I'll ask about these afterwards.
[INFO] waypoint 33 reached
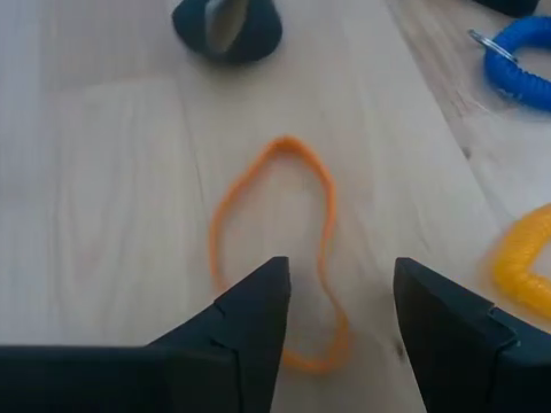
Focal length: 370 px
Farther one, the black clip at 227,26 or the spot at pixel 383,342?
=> black clip at 227,26
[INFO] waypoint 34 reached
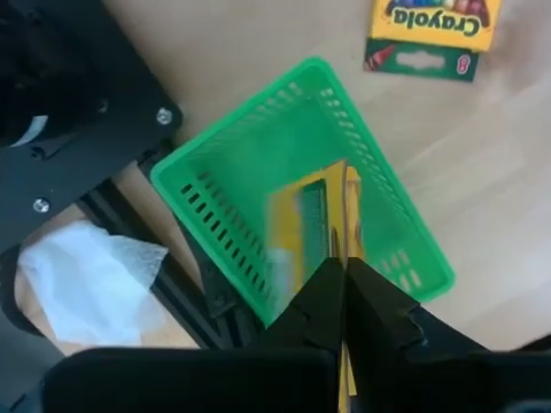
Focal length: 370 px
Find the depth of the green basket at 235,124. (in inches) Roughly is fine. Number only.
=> 8
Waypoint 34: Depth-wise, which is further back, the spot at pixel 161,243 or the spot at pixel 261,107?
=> spot at pixel 161,243
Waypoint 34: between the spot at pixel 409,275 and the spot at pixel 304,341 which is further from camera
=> spot at pixel 409,275
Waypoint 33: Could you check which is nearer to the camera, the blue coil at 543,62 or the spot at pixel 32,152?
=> spot at pixel 32,152
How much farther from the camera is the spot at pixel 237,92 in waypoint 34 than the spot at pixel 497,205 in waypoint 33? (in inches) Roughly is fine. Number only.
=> 5
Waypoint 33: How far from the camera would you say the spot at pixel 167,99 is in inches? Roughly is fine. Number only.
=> 5
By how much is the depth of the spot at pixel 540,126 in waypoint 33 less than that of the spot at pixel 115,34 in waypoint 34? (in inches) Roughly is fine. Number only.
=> 3
